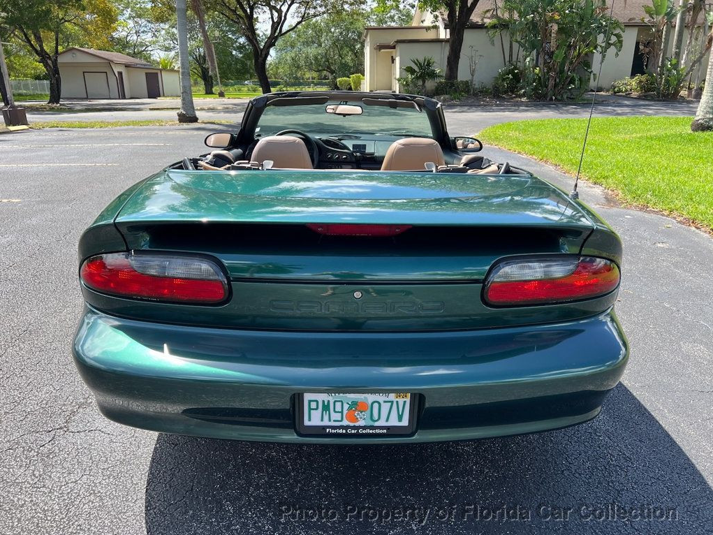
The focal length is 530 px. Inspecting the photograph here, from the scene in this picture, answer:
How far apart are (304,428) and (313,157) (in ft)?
7.93

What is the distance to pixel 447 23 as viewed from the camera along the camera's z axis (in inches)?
1092

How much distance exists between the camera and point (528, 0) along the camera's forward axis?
2050 cm

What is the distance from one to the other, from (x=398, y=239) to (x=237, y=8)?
32.8 metres

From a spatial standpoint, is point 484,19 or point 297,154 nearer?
point 297,154

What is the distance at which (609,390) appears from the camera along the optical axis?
1.84 metres

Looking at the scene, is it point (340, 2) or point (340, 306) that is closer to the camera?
point (340, 306)

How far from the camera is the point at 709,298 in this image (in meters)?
3.92

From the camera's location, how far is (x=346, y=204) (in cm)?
183

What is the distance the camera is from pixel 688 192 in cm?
679

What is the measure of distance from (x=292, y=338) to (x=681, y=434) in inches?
75.0

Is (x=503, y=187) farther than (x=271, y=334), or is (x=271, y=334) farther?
(x=503, y=187)

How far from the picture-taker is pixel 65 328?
3.41 meters

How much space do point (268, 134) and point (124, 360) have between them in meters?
3.04

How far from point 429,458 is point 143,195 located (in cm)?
159

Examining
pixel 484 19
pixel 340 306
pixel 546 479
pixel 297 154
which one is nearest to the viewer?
pixel 340 306

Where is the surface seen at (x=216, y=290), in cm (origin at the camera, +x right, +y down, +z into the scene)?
(-45, 7, 170)

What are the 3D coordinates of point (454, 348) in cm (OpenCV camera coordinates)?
(32, 26, 170)

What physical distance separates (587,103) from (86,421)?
23544 mm

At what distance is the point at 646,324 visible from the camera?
11.6 feet

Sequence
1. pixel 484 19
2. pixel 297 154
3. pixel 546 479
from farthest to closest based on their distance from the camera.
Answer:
pixel 484 19, pixel 297 154, pixel 546 479

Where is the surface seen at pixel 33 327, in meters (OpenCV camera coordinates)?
(-2.09, 0.39, 3.43)

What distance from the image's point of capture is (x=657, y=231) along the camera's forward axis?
5553mm
